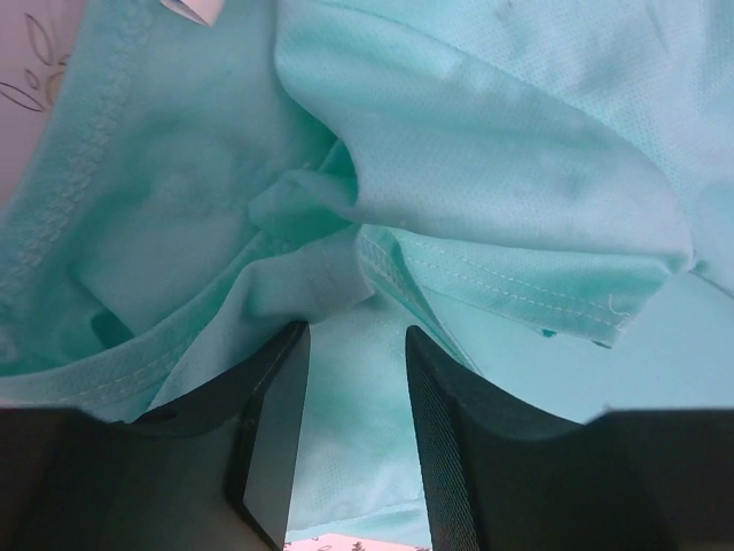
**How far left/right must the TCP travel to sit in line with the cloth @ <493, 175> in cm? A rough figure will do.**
Right: 3 centimetres

